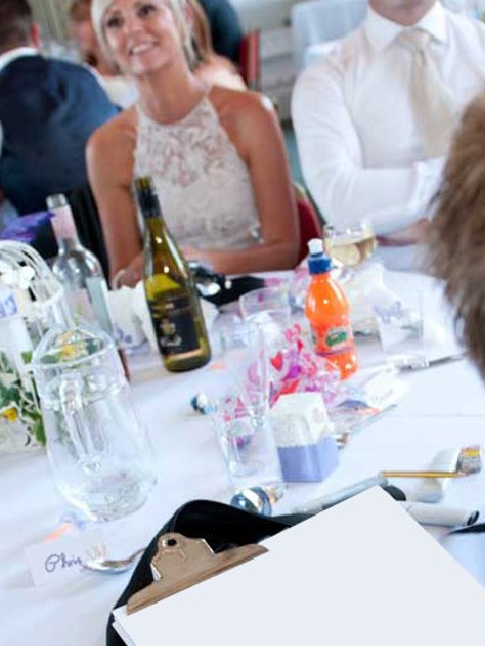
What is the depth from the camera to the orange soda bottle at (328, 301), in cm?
168.5
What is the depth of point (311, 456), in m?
1.392
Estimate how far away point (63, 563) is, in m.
1.308
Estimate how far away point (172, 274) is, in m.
1.896
